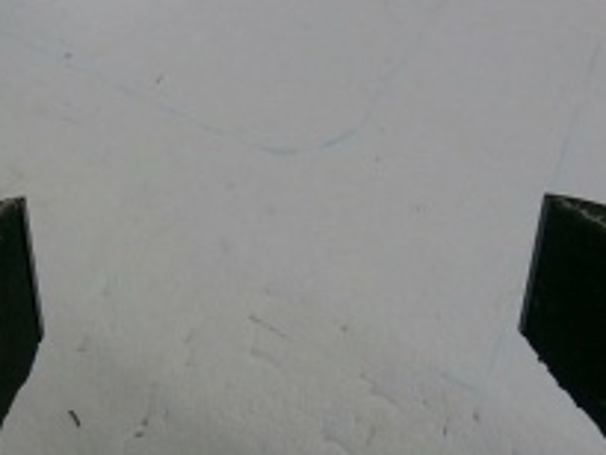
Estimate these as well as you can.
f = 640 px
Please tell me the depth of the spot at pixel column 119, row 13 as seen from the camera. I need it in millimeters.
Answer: Roughly 270mm from the viewpoint.
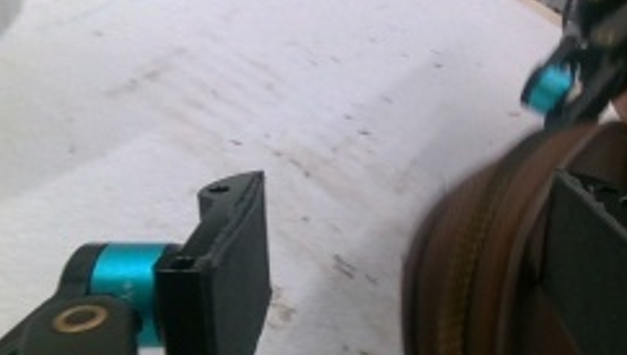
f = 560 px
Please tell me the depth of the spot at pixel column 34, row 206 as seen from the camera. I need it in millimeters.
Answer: Roughly 153mm from the viewpoint.
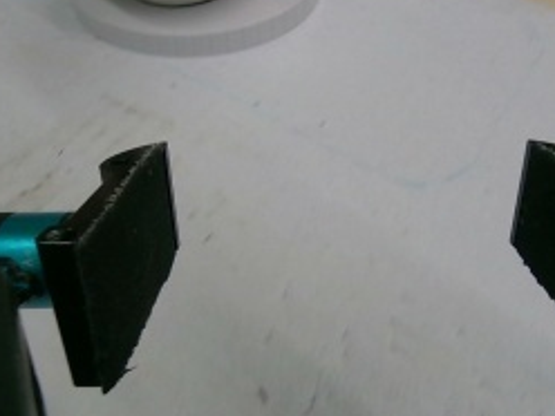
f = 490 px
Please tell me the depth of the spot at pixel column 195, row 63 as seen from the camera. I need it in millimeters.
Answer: Roughly 285mm from the viewpoint.
